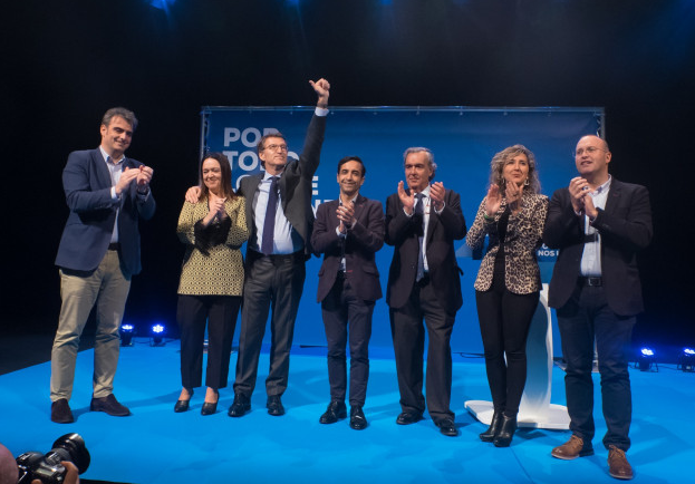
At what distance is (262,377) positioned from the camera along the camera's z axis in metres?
4.40

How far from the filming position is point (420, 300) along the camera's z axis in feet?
10.4

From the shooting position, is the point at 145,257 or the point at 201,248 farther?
the point at 145,257

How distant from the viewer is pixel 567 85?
5.47 m

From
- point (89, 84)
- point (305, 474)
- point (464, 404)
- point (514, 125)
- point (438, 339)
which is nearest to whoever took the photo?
point (305, 474)

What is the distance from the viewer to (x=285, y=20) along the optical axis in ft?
18.3

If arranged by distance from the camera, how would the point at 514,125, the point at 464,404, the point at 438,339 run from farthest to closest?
the point at 514,125, the point at 464,404, the point at 438,339

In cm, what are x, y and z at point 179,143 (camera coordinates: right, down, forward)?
(-204, -120, 614)

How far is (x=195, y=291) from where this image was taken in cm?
324

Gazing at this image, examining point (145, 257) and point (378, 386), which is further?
point (145, 257)

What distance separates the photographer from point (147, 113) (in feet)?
20.1

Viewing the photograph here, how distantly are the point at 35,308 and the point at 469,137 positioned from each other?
5869mm

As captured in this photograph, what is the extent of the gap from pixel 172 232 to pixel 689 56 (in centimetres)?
598

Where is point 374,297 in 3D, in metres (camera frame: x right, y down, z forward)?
(0.17, 0.34, 3.16)

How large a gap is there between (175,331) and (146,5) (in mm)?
3766

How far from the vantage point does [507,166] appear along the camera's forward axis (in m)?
2.94

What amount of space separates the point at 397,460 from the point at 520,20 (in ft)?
15.4

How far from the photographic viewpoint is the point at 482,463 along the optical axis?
100.0 inches

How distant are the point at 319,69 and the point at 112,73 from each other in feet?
8.24

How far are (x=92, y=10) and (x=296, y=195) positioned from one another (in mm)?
4008

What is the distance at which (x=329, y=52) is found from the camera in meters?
5.66

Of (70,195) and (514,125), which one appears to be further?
(514,125)

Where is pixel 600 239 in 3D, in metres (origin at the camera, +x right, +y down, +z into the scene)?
(1.32, -0.01, 2.66)
